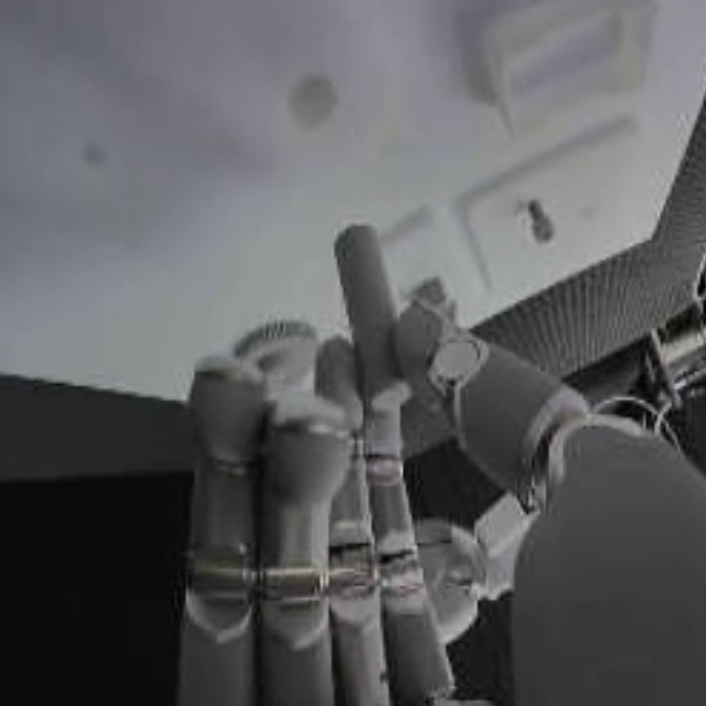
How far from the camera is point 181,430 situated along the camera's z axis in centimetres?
32.8

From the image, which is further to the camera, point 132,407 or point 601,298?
point 601,298

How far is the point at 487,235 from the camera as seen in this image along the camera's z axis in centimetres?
23.8

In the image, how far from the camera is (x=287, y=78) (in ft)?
0.436

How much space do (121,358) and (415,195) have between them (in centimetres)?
18.3

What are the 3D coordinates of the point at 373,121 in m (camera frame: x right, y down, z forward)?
(0.005, -0.079, 0.158)

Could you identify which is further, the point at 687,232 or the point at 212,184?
the point at 687,232

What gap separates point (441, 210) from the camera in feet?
0.702

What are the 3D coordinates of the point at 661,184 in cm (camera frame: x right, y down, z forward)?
(21.6, -11.9, 22.3)

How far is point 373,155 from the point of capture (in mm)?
174

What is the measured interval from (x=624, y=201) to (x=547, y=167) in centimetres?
9.7

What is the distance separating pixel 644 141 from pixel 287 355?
25.4 centimetres

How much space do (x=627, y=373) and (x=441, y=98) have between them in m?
1.420

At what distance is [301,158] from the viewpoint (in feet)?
0.540

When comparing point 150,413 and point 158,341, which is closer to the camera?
point 158,341

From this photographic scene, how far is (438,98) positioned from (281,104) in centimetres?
6.4

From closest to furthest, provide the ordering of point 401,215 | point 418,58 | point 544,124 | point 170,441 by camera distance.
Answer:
1. point 418,58
2. point 544,124
3. point 401,215
4. point 170,441

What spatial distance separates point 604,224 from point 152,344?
0.320 meters

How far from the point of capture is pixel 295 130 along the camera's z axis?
0.500ft

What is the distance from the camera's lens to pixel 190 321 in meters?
0.223

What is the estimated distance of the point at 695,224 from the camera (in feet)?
0.945

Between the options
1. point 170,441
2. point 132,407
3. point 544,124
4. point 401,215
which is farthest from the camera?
point 170,441

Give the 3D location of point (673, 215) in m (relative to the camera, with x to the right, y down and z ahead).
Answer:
(0.276, -0.122, 0.269)
